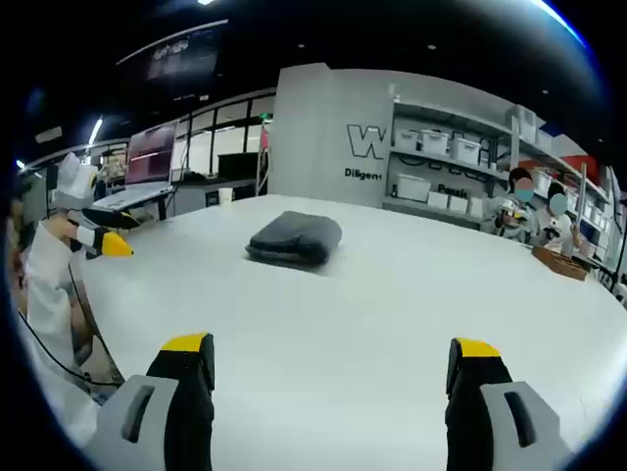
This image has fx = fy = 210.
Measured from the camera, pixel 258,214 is 0.79 m away.
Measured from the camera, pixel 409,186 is 2.17 m away.
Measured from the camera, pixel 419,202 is 2.13 m away.
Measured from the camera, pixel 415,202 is 2.12 m away.
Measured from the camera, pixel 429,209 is 2.04 m away.
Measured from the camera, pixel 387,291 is 0.34 m away.
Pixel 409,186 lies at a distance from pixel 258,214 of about 1.93 m.
